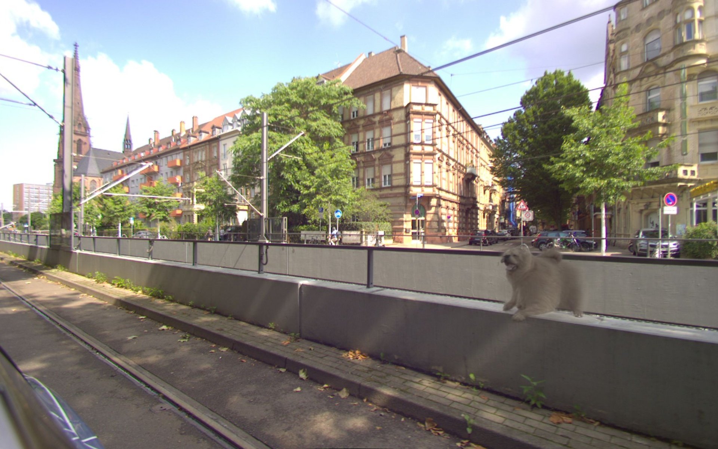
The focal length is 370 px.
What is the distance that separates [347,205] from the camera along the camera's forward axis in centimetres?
2805

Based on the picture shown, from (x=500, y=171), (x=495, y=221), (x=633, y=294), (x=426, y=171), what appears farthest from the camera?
(x=495, y=221)

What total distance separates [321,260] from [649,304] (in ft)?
35.3

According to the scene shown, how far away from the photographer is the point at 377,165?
3759 cm

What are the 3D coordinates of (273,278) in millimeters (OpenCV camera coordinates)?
(-3758, 2525, 17633)

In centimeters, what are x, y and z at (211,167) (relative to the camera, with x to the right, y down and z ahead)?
(-2250, -866, 5917)

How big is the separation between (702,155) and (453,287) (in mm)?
21188

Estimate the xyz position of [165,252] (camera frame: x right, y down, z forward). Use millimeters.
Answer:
(-12815, 1910, 25506)

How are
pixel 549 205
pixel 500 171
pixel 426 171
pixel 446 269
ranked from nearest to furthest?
pixel 446 269 < pixel 426 171 < pixel 549 205 < pixel 500 171

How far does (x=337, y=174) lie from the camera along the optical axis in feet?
94.5

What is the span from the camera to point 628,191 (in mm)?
16286

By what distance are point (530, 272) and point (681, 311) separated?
10.4 ft

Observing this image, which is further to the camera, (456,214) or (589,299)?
(456,214)

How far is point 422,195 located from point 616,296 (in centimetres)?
2595

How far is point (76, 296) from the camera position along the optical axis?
8.42m

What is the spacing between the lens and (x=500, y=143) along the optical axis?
44.3m

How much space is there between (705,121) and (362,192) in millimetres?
23820

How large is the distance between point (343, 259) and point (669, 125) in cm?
2276

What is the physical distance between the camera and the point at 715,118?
21550 millimetres

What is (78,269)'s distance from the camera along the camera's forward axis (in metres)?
10.9

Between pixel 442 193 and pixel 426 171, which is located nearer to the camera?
pixel 426 171

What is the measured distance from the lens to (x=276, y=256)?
1751 cm

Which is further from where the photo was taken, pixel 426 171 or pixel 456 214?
pixel 456 214
